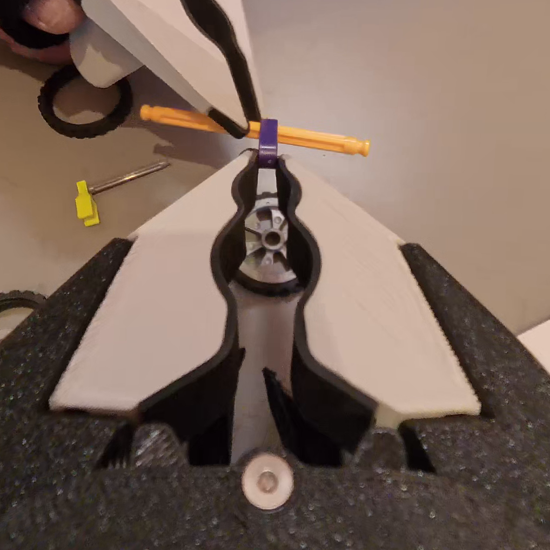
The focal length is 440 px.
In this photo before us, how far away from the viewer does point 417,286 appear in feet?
0.281

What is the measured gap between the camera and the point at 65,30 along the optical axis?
0.469ft

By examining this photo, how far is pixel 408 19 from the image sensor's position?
22.8cm

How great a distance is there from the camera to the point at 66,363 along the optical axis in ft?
0.236

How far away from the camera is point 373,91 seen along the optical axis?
214 mm

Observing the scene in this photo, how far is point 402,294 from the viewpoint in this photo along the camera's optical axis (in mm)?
84

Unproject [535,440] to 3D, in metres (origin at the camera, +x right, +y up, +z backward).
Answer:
(0.036, -0.022, -0.065)

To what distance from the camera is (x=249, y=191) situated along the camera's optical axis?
12.2cm

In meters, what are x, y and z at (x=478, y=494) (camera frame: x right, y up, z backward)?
(0.023, -0.025, -0.056)

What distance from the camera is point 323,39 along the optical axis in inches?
8.80

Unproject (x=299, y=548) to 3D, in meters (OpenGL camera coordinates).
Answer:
(0.003, -0.028, -0.052)

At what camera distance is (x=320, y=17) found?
0.749 ft
